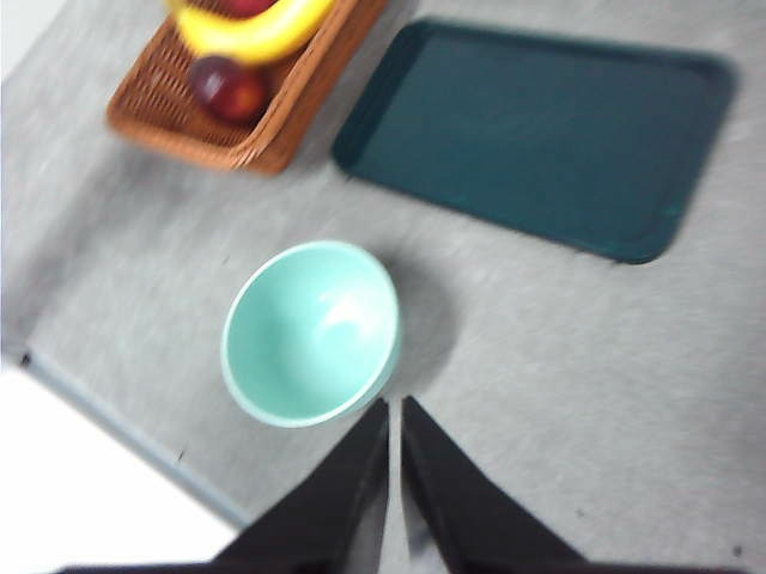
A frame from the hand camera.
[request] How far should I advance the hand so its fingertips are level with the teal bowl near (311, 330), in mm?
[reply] The teal bowl near (311, 330) is 245 mm ahead.
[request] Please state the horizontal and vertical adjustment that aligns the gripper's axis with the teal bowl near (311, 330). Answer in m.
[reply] Go 0.058 m left and 0.098 m down.
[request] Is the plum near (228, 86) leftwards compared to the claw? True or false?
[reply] true
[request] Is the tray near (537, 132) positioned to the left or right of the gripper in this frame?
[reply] Right, as far as I can tell.
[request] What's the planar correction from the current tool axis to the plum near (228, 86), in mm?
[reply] The gripper should go 134 mm left and 64 mm up.
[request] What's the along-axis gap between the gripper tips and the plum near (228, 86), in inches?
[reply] Estimated 14.4 in.
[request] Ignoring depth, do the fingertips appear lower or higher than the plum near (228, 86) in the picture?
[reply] The fingertips are lower in the picture.
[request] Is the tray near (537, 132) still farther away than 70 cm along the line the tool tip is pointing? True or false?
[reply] false
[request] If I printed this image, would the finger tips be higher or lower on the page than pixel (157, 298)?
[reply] In the image, the finger tips appear lower than pixel (157, 298).
